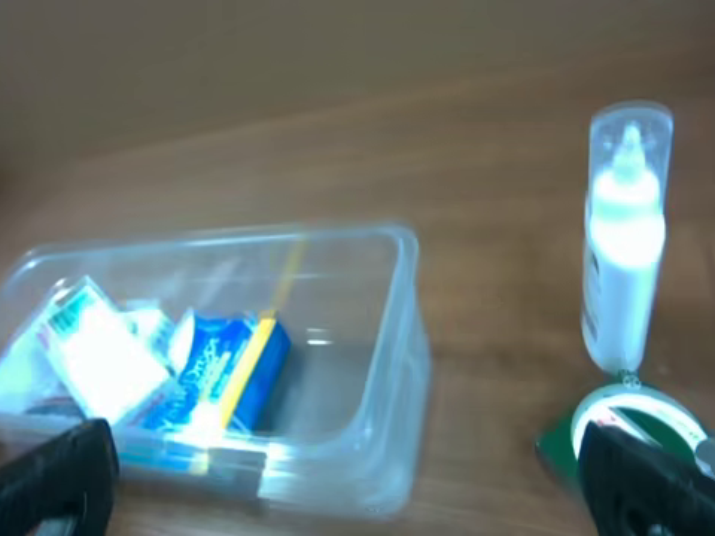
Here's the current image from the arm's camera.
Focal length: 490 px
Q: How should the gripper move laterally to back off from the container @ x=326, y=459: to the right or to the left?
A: Right
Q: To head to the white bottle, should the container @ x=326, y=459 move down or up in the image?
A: Up
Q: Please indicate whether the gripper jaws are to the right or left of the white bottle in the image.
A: Left
